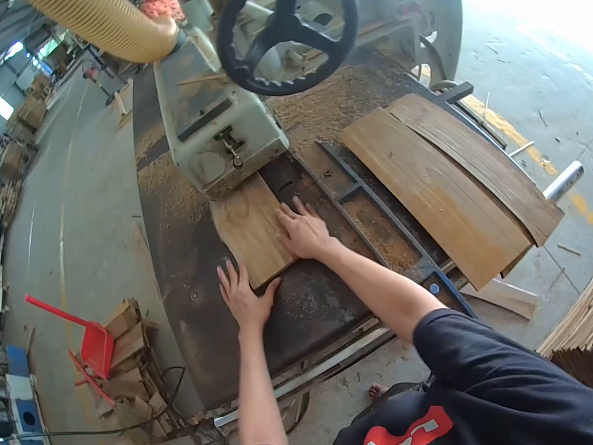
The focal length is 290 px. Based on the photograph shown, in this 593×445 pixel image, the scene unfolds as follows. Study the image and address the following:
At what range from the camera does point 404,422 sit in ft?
1.06

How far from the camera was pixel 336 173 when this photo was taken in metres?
0.70

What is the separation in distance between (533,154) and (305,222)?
1.68 metres

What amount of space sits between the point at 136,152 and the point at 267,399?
1.12m

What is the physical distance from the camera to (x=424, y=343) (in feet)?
0.94

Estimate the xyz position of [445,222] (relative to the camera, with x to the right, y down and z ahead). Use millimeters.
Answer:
(297, -4, 534)

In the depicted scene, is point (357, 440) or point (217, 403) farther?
point (217, 403)

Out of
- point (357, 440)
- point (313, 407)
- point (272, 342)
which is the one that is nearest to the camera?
point (357, 440)

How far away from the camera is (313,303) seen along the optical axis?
60.8cm

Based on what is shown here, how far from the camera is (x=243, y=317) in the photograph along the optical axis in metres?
0.57

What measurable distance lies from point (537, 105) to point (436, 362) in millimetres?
2229

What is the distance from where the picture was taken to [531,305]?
1.08 metres

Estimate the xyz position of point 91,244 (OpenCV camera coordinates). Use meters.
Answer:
(-2.024, 0.158, 2.341)

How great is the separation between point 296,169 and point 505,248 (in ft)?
1.80

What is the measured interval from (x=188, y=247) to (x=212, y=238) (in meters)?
0.08

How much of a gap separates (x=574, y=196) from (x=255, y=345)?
6.091 feet

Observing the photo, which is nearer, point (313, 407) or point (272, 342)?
point (272, 342)

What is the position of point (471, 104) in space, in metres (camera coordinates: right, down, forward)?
(1.180, -0.861, 1.645)

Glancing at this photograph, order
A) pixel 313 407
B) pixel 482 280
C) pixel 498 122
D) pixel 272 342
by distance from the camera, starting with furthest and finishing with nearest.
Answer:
pixel 498 122, pixel 313 407, pixel 272 342, pixel 482 280

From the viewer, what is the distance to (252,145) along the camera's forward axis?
689 mm

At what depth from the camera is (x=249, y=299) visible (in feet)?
1.93

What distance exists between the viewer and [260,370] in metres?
0.47

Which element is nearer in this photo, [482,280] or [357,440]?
[357,440]
